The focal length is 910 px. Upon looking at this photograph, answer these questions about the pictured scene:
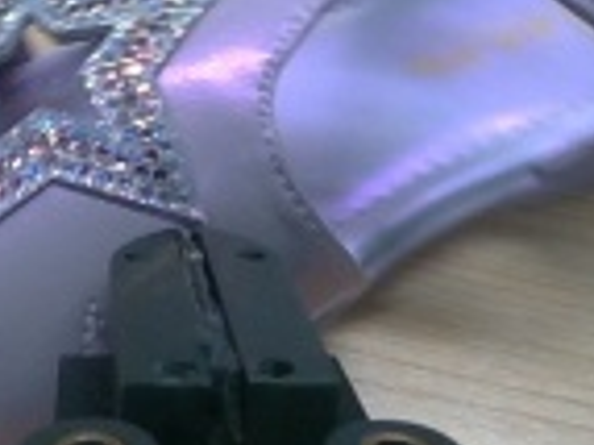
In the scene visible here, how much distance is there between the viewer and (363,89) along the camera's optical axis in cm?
13.5

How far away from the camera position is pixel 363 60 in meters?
0.14

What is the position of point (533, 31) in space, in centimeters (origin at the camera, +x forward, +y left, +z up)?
(14.3, -3.4, 2.8)

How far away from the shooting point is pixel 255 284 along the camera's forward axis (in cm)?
9.1

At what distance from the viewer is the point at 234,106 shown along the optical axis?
123 mm

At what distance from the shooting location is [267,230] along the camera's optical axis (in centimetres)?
12.6

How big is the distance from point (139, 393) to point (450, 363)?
0.277 feet

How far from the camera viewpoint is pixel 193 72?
0.12 m

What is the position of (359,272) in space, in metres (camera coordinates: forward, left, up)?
(0.137, -0.008, -0.007)

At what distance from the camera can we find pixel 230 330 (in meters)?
0.08

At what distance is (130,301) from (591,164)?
0.10 metres

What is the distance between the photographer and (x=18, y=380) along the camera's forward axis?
0.09 meters

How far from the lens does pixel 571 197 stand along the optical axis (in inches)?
6.76

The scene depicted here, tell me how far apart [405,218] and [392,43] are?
2.5 cm

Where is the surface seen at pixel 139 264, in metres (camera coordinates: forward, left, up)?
(0.093, 0.017, -0.004)
